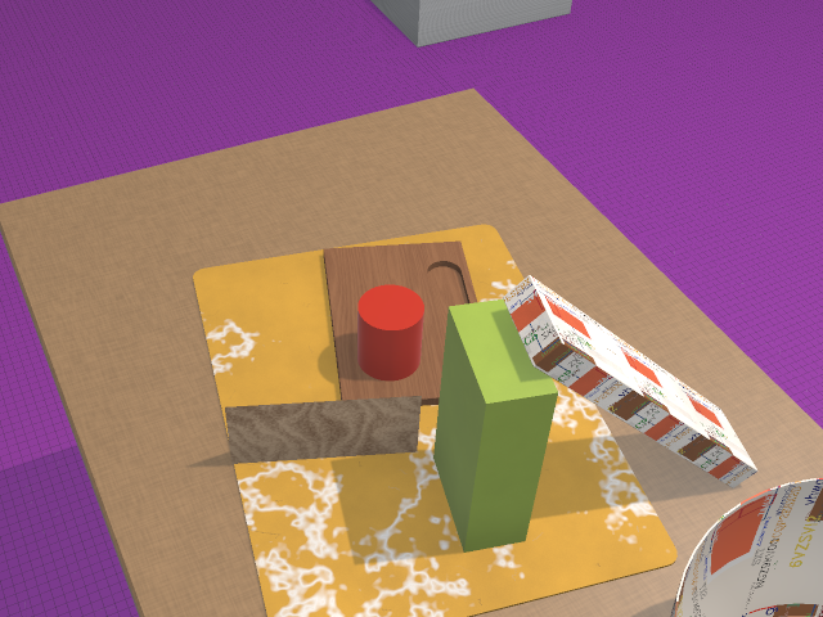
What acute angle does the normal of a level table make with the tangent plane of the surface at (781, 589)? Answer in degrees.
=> approximately 19°
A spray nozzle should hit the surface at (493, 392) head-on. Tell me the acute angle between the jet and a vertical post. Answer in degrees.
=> approximately 0°
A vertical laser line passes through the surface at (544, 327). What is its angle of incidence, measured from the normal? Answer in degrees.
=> approximately 46°
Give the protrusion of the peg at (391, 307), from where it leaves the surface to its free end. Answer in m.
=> approximately 0.05 m
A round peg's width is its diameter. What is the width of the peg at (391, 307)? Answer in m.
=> approximately 0.05 m
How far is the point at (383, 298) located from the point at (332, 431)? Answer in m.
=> approximately 0.11 m
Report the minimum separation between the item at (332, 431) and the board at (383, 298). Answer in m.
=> approximately 0.03 m
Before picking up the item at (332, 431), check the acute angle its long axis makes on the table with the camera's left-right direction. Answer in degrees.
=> approximately 7°
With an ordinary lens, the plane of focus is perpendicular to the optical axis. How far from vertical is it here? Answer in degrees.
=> approximately 44°
